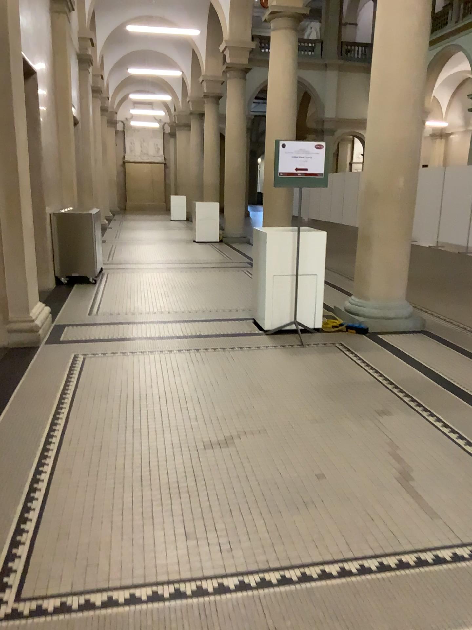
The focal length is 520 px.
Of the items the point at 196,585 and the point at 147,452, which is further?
the point at 147,452

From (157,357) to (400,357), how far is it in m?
2.10

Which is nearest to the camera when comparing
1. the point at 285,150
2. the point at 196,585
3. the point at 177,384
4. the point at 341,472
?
the point at 196,585

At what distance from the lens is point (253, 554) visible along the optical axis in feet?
6.90

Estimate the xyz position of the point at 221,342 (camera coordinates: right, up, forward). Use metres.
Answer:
(-0.15, -0.27, 4.90)

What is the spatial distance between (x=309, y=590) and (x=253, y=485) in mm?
711

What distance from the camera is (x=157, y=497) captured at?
8.06 feet

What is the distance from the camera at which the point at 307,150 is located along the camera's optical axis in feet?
15.4

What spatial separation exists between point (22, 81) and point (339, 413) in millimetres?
3802

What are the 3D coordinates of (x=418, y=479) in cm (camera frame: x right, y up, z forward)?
(91, -84, 264)

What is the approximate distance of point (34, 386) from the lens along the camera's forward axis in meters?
3.78

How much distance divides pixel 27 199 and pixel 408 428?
142 inches

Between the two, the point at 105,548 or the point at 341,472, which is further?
the point at 341,472

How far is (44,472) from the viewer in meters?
2.64

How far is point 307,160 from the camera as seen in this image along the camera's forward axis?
469 cm

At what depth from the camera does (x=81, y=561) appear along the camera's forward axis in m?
2.04

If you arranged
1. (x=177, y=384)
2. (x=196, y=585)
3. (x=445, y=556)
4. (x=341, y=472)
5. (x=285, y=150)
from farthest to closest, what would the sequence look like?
(x=285, y=150) → (x=177, y=384) → (x=341, y=472) → (x=445, y=556) → (x=196, y=585)

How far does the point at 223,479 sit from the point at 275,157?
10.1 feet

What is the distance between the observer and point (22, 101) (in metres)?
4.50

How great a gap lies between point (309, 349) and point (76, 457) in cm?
252

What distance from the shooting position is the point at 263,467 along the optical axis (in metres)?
2.74

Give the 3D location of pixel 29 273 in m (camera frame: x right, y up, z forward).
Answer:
(-1.86, 0.36, 4.72)

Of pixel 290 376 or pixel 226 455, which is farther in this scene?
pixel 290 376
